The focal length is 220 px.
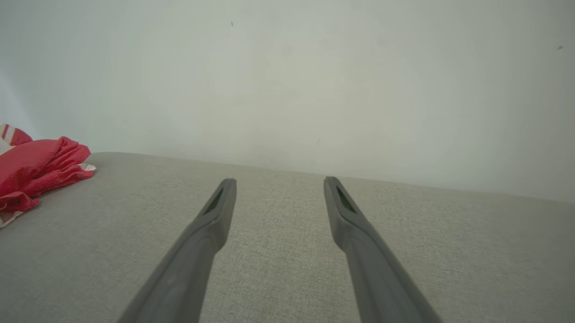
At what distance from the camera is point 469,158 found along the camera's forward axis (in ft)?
1.404

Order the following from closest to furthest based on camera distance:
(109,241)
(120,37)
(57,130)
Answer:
(109,241)
(120,37)
(57,130)

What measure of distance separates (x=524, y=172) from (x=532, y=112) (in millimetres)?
116

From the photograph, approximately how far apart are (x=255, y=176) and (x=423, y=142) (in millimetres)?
344

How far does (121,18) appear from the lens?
511 mm

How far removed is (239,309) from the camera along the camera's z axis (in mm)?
178

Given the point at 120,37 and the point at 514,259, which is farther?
the point at 120,37

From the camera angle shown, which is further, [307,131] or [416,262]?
[307,131]

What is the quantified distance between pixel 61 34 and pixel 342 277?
3.069ft

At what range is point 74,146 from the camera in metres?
0.395

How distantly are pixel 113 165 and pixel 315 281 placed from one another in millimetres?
457

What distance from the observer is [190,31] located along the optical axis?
477 mm

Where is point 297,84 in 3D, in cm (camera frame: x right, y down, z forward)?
(2.0, -20.0, 46.4)

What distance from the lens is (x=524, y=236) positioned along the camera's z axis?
23.6 centimetres

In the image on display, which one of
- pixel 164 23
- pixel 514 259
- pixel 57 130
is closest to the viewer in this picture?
pixel 514 259

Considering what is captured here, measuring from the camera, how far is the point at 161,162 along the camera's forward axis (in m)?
0.435

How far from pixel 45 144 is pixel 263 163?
0.417 m

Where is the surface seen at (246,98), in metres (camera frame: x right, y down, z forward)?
(-0.096, -0.190, 0.512)

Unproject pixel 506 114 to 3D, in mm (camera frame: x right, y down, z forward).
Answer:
(391, -116, 377)

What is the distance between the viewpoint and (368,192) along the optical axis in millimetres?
323

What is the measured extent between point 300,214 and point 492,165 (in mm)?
420

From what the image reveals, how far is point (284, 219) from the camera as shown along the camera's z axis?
0.270 metres

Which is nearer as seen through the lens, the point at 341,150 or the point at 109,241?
the point at 109,241
